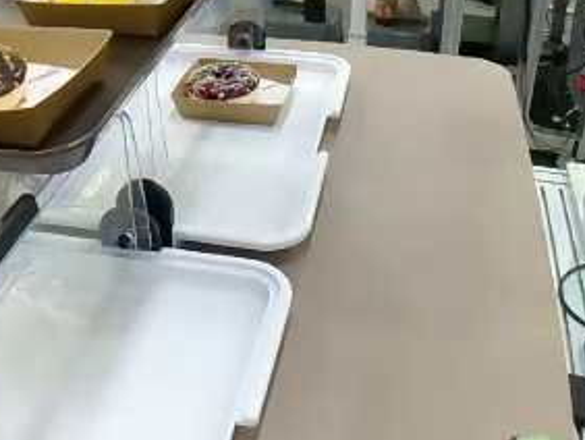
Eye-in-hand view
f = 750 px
The distance of the counter located at x=401, y=366 from the white display tray located at x=131, y=366 is about 21.8 cm.
The white display tray located at x=131, y=366 sits 57.7 cm from the camera.
Relative to the camera, the counter located at x=401, y=366 sits at a depth of 60.4 cm.
Along the camera's viewing axis, pixel x=413, y=364 is 60.5 cm out.
Checking pixel x=135, y=358 against pixel x=380, y=177, the farther from the camera turns out to be pixel x=380, y=177.
The distance from the camera to pixel x=272, y=158 is 85.0 cm.
In this image, the depth of pixel x=119, y=1 is roughly 60.2 cm.
The distance from the camera to pixel x=484, y=430 comes out to 54.9 cm.
